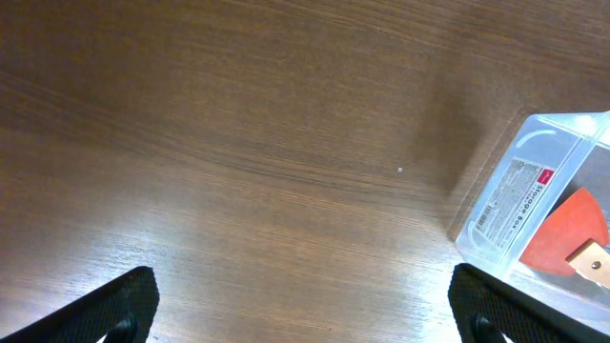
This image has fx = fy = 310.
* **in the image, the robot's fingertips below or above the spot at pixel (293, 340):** above
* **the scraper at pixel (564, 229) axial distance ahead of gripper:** 0.194 meters
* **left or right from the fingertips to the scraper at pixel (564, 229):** right
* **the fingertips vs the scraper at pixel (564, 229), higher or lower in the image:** lower
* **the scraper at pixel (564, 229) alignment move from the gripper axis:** right by 0.273 meters; down by 0.124 meters
